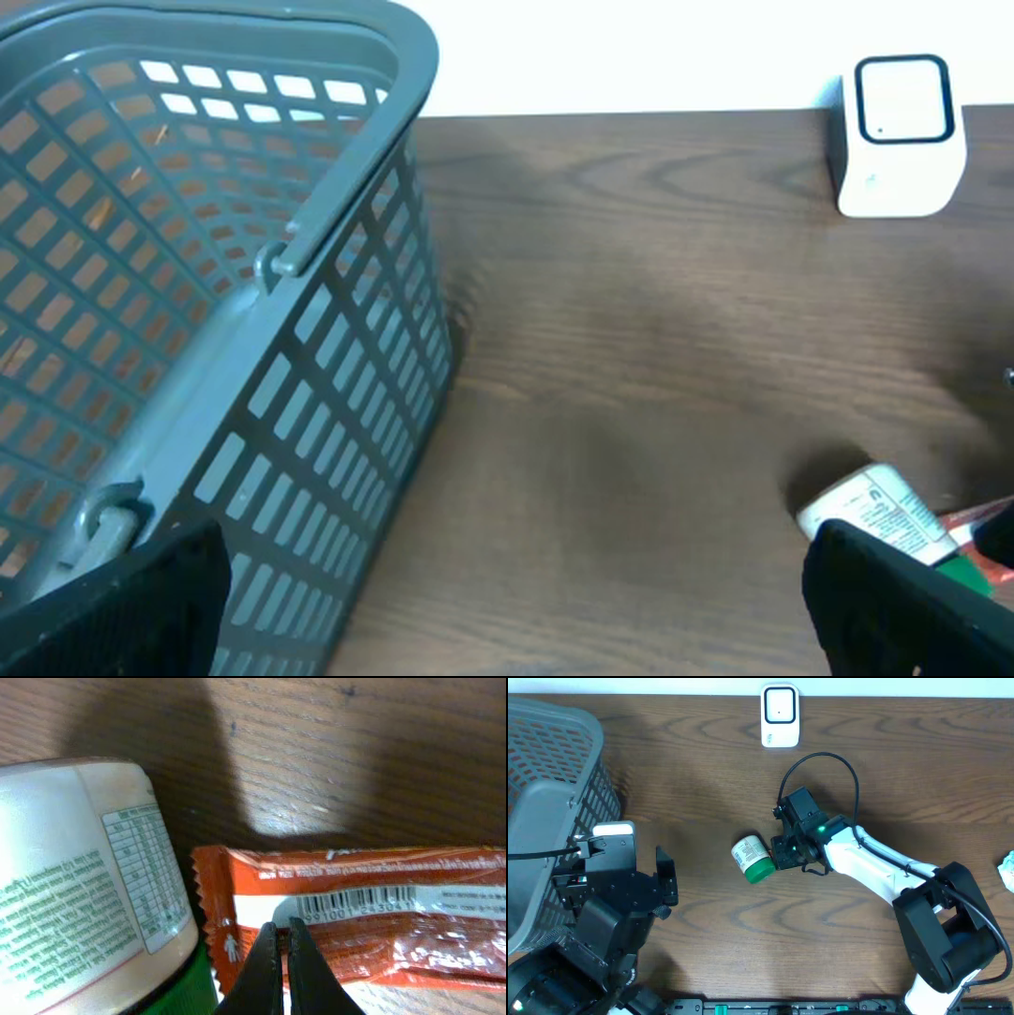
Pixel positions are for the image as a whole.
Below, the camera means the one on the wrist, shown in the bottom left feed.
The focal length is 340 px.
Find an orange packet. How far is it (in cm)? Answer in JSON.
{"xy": [415, 915], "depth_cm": 9.7}
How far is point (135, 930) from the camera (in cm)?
8.0
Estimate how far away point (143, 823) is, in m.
0.090
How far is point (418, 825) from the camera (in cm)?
9.8
